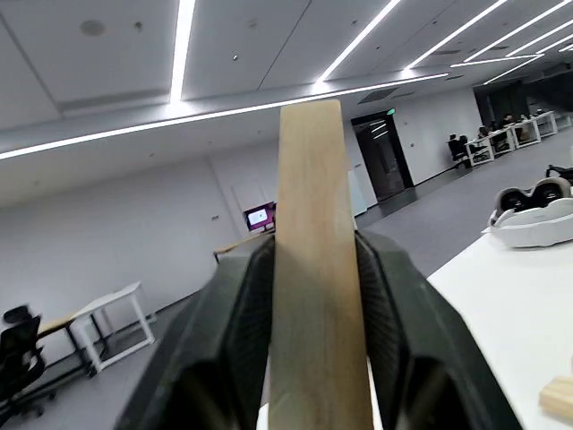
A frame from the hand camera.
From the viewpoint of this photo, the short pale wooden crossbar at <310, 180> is 10.0 centimetres away.
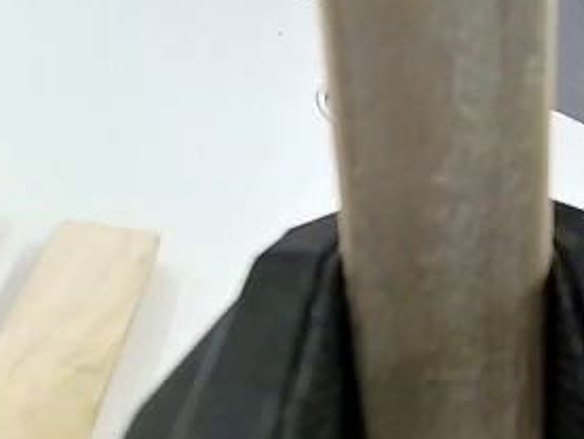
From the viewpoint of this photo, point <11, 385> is 23.6 centimetres away.
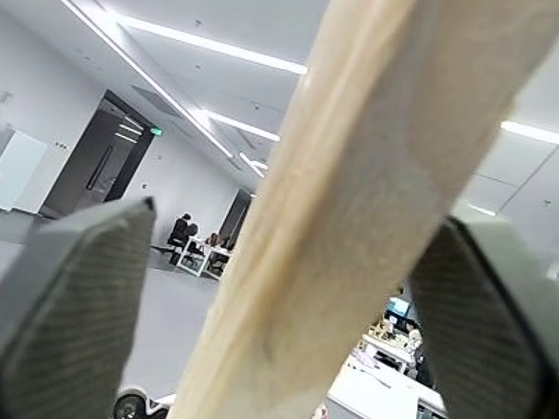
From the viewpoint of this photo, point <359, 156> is 6.9 centimetres away.
